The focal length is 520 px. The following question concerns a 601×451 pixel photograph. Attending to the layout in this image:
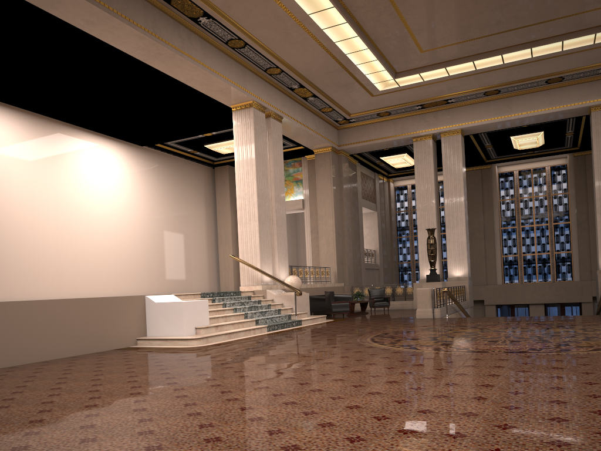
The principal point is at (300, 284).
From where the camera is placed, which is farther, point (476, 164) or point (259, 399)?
point (476, 164)

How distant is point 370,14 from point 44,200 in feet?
33.7

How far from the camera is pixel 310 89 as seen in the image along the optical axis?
1637 centimetres

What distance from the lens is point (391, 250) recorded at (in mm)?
26476

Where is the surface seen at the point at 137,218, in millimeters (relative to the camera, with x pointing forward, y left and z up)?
(18312, 5768, 2362)

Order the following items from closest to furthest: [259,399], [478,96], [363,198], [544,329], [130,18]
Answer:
1. [259,399]
2. [544,329]
3. [130,18]
4. [478,96]
5. [363,198]

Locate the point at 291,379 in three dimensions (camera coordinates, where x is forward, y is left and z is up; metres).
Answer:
(5.44, 0.10, -1.00)

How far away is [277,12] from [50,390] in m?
9.99

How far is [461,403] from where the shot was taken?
4.01 metres

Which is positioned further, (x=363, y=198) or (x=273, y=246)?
(x=363, y=198)

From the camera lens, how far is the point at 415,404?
4.04 metres

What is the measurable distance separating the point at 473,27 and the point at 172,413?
1310 centimetres

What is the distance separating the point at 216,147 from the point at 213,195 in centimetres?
351

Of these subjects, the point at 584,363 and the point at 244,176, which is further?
the point at 244,176

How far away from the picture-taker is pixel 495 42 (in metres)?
14.2

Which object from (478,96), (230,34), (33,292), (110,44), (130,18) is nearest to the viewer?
(130,18)

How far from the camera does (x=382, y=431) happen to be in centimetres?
336

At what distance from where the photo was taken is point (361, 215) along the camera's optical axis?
2269 centimetres

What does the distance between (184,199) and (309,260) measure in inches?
219

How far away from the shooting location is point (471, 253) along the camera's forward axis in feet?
81.2

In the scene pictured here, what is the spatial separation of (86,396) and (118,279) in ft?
42.8

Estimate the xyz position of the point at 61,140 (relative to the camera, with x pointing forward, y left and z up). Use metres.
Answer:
(15.59, 7.21, 4.36)

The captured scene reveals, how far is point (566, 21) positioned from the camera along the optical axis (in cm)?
1320
